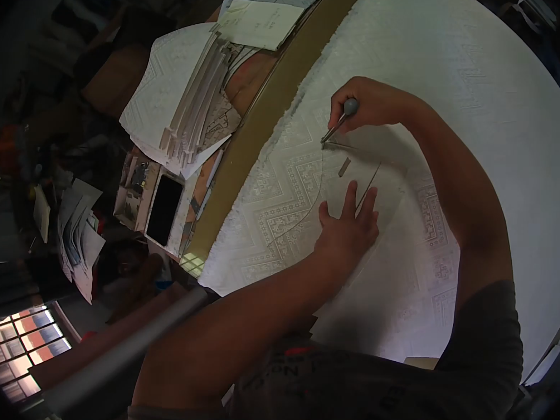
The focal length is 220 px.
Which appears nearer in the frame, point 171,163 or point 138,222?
point 171,163

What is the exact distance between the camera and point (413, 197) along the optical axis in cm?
34.6

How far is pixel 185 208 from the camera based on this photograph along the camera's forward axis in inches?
18.07

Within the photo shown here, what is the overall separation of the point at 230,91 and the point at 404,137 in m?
0.369

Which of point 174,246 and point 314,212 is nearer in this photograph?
point 314,212

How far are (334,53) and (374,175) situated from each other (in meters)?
0.265

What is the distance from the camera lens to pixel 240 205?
0.404 metres

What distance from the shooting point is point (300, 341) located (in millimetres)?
372

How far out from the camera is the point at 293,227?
394 millimetres

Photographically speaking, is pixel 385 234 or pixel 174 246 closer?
pixel 385 234

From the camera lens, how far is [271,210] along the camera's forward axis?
0.399m

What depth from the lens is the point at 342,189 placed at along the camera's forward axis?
1.213 ft

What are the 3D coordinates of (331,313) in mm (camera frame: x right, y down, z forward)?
(96, 197, 377)

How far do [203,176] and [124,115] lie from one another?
0.235m

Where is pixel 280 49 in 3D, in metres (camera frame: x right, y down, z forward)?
(-0.001, -0.355, 0.393)

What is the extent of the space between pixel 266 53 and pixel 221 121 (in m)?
0.188

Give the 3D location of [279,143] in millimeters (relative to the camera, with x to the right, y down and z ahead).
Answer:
(-1, -122, 390)

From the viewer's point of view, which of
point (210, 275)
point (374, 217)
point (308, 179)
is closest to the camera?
point (374, 217)

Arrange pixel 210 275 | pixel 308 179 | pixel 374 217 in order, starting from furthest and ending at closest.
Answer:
pixel 210 275 → pixel 308 179 → pixel 374 217

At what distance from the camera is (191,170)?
1.468ft

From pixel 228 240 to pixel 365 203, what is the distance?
0.262 meters

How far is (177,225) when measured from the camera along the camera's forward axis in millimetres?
464

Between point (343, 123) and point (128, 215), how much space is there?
22.09 inches
